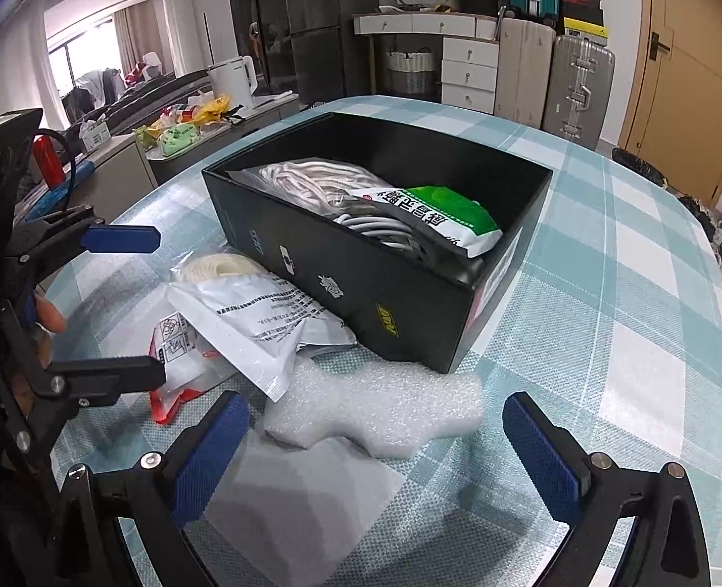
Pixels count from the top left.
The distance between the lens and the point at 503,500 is 10.1 centimetres.
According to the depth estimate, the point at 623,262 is 19.1 centimetres from the camera.
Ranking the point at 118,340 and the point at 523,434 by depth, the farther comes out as the point at 118,340.
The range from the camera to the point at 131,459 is 11.7 centimetres.
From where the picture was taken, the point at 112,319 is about 18.7 centimetres away.
